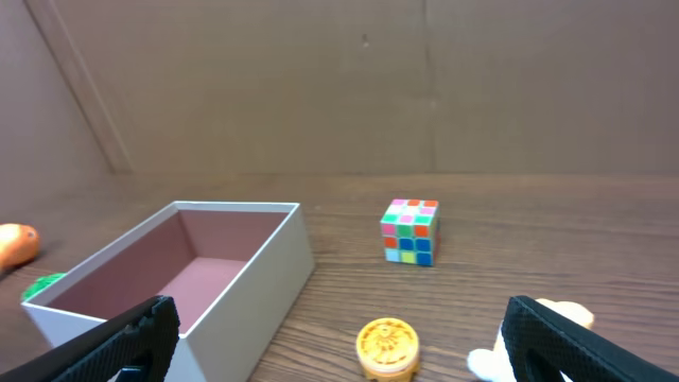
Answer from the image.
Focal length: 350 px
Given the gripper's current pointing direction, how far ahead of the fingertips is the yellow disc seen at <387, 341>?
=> 13.4 centimeters
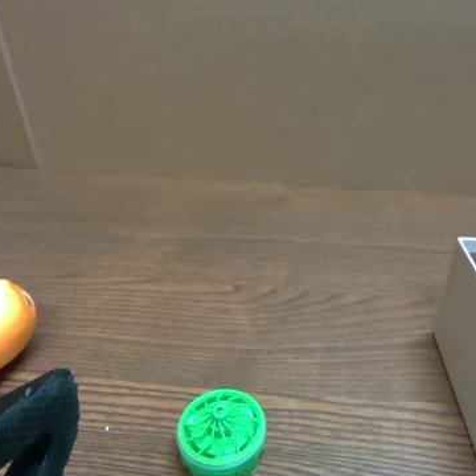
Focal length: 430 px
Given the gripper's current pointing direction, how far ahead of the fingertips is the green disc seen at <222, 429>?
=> 9.9 centimeters
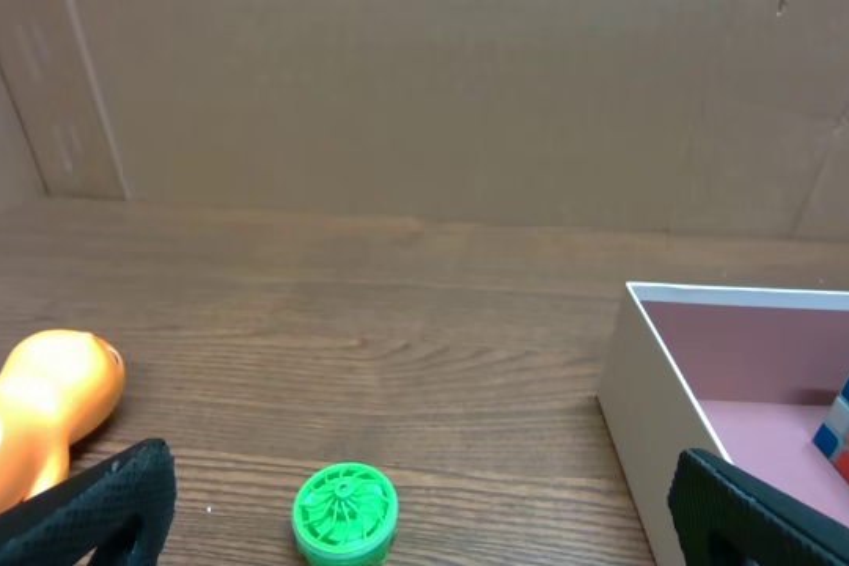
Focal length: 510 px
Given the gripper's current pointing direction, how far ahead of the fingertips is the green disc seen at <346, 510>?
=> 9.9 centimeters
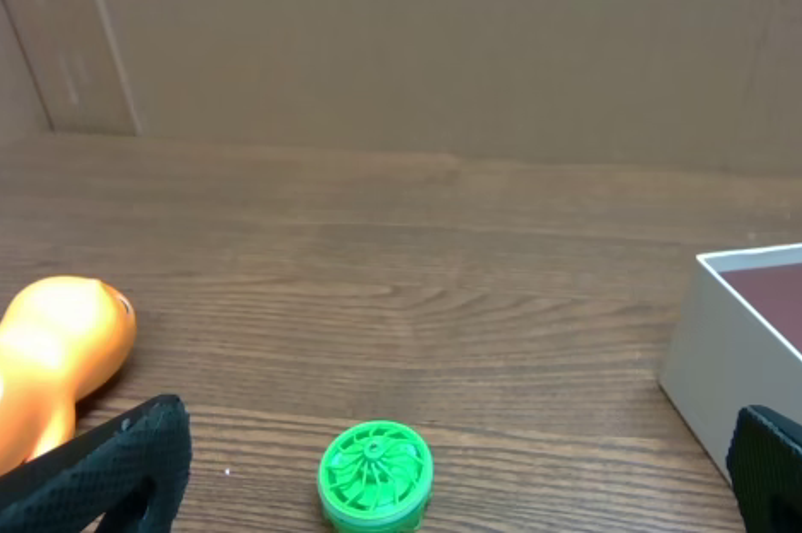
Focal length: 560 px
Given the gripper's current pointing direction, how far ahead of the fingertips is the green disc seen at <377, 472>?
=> 9.9 centimeters
